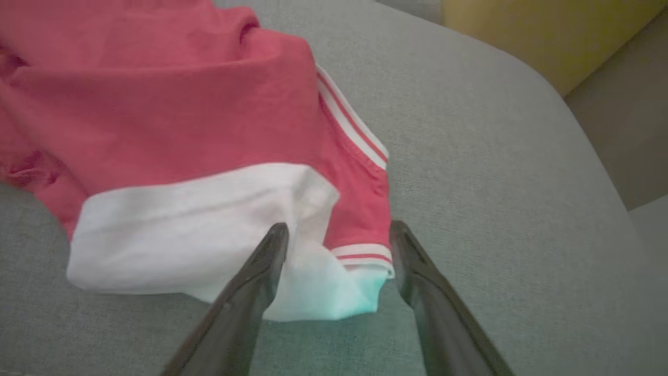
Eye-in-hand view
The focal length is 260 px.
The white sleeve at x=198, y=230 — depth?
Options: 110 mm | 54 mm
110 mm
Is the surface at x=165, y=245 less than 50 mm from the camera?
Options: Yes | No
No
Is the surface at x=597, y=206 or is the surface at x=243, y=220 the farther one from the camera?
Options: the surface at x=243, y=220 | the surface at x=597, y=206
the surface at x=597, y=206
Depth of the surface at x=203, y=44 from the viewer?
Options: 141 mm | 77 mm
141 mm
